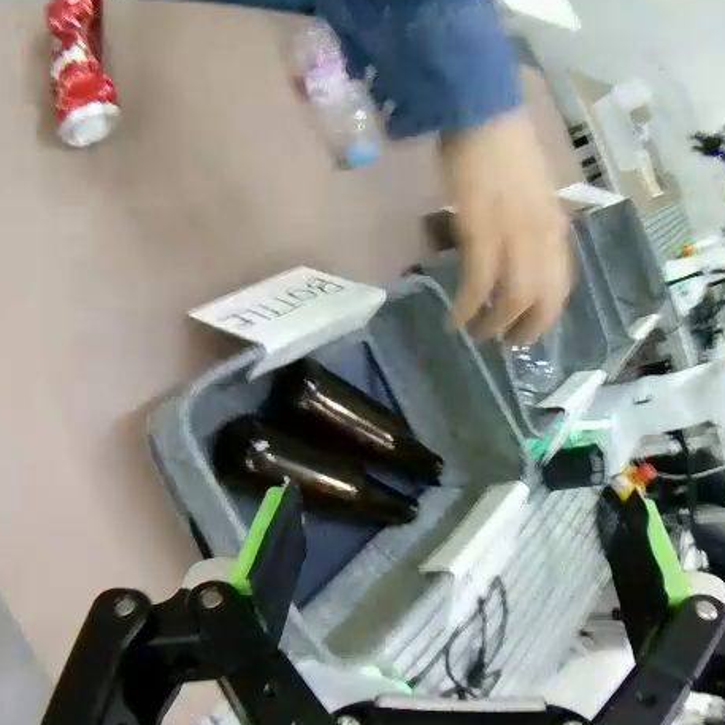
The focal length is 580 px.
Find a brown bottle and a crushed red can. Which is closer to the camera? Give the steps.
Brown bottle: at (253, 449), depth ≈ 39.8 cm
Crushed red can: at (84, 92), depth ≈ 34.3 cm
Comparison: 34.3 < 39.8
Closer to the camera: crushed red can
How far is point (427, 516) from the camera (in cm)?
54.5
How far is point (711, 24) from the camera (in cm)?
244.4
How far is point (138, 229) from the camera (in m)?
0.415
